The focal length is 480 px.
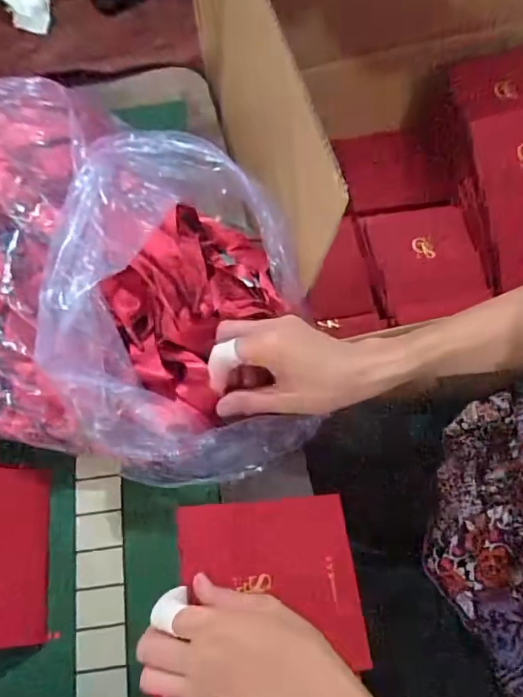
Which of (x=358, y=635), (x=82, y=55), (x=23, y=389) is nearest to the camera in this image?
(x=358, y=635)

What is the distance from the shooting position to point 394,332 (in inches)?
19.62

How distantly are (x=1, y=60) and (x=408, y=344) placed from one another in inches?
25.11

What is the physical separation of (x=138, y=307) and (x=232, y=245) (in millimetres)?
153

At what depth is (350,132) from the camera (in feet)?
2.622

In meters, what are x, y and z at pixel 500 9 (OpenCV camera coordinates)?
(0.298, -0.392, 0.677)

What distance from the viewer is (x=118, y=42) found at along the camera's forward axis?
711 millimetres

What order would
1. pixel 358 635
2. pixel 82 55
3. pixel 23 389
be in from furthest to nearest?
pixel 82 55 > pixel 23 389 > pixel 358 635

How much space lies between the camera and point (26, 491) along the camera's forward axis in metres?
0.400

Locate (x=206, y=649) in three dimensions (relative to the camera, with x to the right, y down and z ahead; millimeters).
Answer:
(-34, 191, 269)

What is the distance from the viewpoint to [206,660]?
0.876 ft

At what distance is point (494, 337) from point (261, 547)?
24.7 cm

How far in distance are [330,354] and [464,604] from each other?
0.280m

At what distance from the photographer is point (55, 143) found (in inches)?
16.13

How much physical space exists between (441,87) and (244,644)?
0.771 meters

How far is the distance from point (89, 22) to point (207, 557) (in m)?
0.689

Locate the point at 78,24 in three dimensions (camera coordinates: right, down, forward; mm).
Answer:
(-228, -385, 726)

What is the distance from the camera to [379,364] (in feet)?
1.209

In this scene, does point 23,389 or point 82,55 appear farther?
point 82,55

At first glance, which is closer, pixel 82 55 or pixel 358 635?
pixel 358 635

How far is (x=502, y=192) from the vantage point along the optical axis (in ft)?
2.151

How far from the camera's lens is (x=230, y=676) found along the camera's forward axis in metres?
0.261
